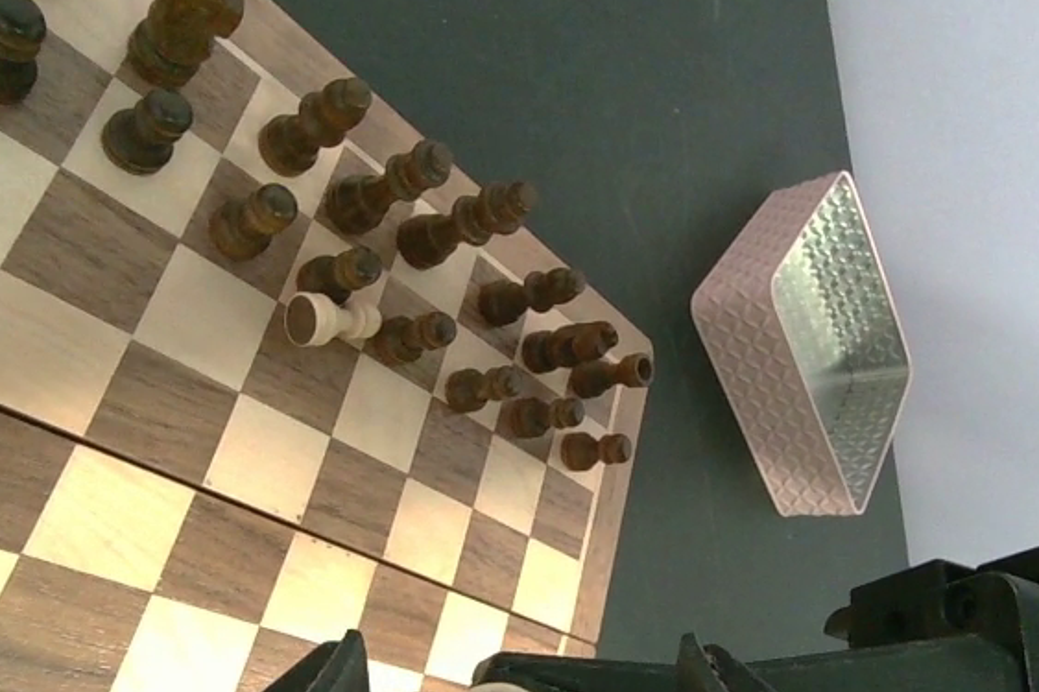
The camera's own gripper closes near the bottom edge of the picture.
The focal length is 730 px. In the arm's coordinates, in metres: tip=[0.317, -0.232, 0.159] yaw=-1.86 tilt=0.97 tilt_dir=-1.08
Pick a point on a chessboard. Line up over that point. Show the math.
Chessboard: pixel (194, 491)
Spot straight below the gripper: (172, 618)
Gap right in the picture ≈ 0.002 m
Gap up in the picture ≈ 0.032 m
Picture right, in the arm's axes = (cos(yaw), sin(yaw)) = (cos(-1.86), sin(-1.86)) = (-0.285, -0.958)
Picture up, in the arm's axes = (-sin(yaw), cos(yaw)) = (0.958, -0.285)
Move = gap right × picture right + gap up × picture up = 0.002 × (-0.285, -0.958) + 0.032 × (0.958, -0.285) = (0.030, -0.011) m
Target = tip + move = (0.317, -0.232) + (0.030, -0.011) = (0.347, -0.243) m
Length of the move = √(0.030² + (-0.011)²) = 0.032 m
Already lined up (within 0.02 m)? 0.032 ≥ 0.02, so no
